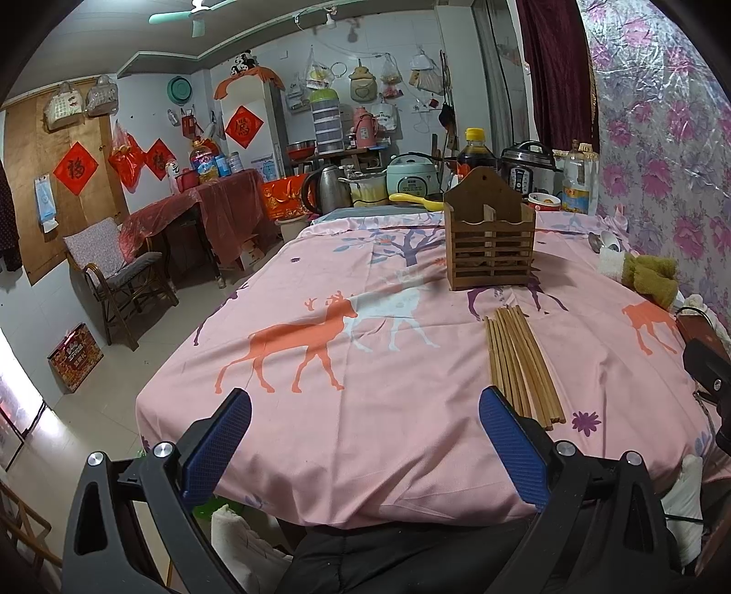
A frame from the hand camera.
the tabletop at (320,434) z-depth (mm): 257
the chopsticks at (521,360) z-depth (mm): 298
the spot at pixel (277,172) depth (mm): 2260
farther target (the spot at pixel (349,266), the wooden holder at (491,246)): spot at pixel (349,266)
